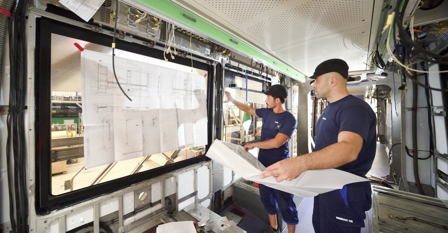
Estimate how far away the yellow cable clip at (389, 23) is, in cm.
85.4
